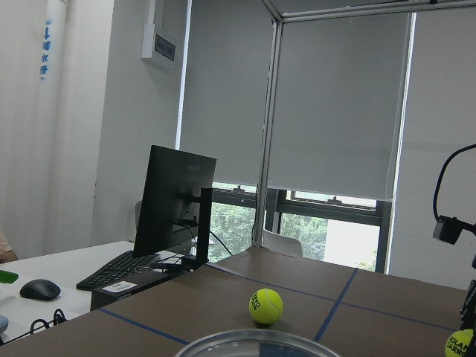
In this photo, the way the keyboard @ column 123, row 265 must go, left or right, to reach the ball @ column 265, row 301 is right.
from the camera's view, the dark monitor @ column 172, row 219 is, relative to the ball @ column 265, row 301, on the left.
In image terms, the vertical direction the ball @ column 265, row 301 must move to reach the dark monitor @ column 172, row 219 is up.
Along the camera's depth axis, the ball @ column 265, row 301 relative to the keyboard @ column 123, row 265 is closer.
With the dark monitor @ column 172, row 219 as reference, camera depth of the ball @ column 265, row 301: closer.
